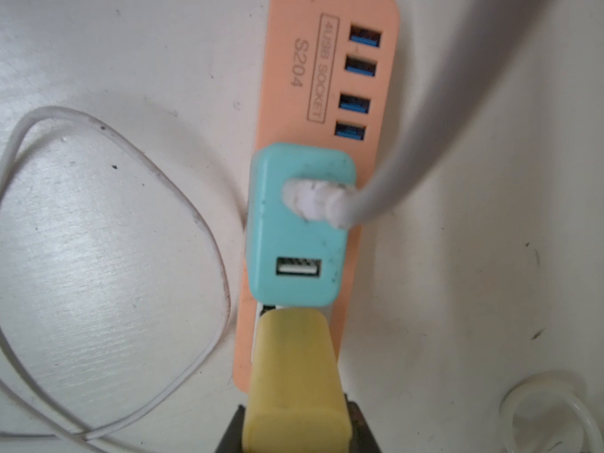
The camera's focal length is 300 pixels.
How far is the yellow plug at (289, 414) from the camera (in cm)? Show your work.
Physical size ≈ 2.4 cm
Endpoints: (245, 414), (348, 414)
Apparent size = 348 - 245 = 103 px
Distance from the camera = focal length · physical size / apparent size = 300 · 2.4 / 103 = 7.0 cm
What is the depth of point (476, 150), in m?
0.162
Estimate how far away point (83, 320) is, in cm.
14.6
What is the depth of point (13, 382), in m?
0.148
